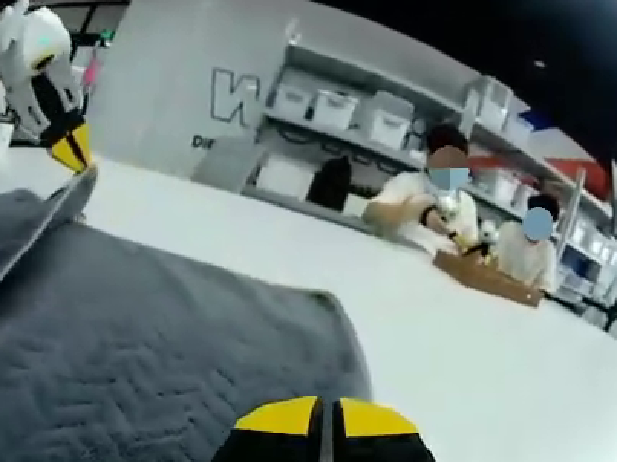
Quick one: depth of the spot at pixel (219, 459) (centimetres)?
6 centimeters
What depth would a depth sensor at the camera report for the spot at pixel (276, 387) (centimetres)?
20 centimeters
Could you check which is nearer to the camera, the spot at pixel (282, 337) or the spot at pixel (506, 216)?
The spot at pixel (282, 337)
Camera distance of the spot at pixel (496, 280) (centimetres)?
95 centimeters
